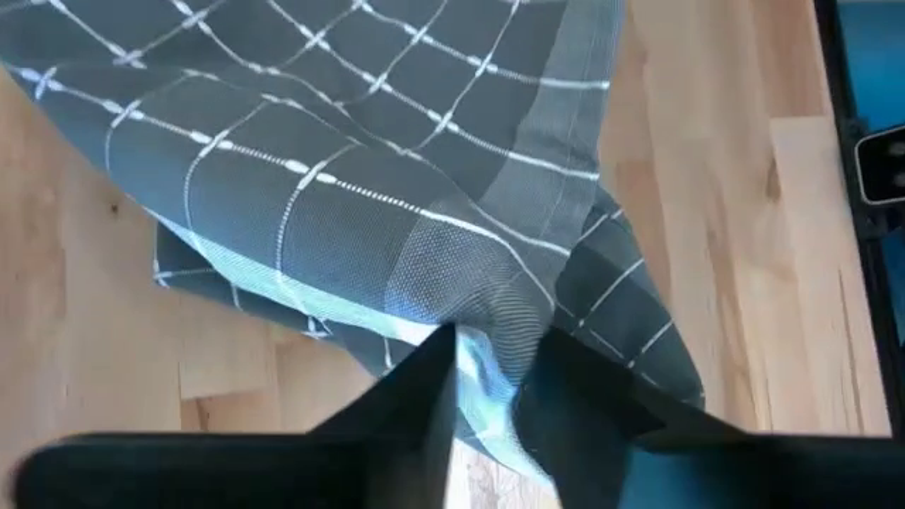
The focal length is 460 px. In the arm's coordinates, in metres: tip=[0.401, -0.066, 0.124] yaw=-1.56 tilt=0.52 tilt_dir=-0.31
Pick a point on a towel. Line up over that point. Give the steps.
Towel: at (488, 347)
Spot straight below the gripper: (498, 338)
Offset right in the picture ≈ -0.004 m
Offset up in the picture ≈ -0.002 m
Picture right, in the arm's axes = (cos(yaw), sin(yaw)) = (cos(-1.56), sin(-1.56)) = (0.011, -1.000)
Picture up, in the arm's axes = (-sin(yaw), cos(yaw)) = (1.000, 0.011)
Move = offset right · picture right + offset up · picture up = -0.004 · (0.011, -1.000) + (-0.002) · (1.000, 0.011) = (-0.002, 0.004) m
New position = tip + move = (0.401, -0.066) + (-0.002, 0.004) = (0.399, -0.062) m
Length of the move = √((-0.002)² + 0.004²) = 0.004 m
Lined up before moving (within 0.02 m)? 0.004 < 0.02, so yes
